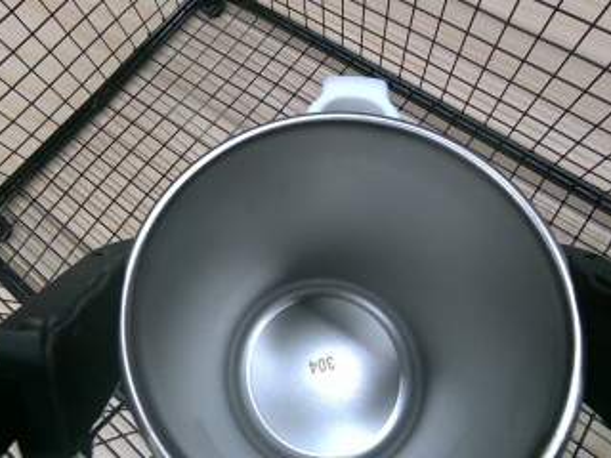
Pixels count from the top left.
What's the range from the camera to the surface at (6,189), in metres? It's roughly 0.220 metres from the lens.
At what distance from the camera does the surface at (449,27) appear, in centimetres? I'd estimate 23.5 centimetres.
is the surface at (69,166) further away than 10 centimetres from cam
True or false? True.
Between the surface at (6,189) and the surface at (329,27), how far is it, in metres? It comes to 0.198 metres.
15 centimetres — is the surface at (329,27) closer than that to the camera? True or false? False.
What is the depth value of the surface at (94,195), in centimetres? It's roughly 21.9 centimetres from the lens.
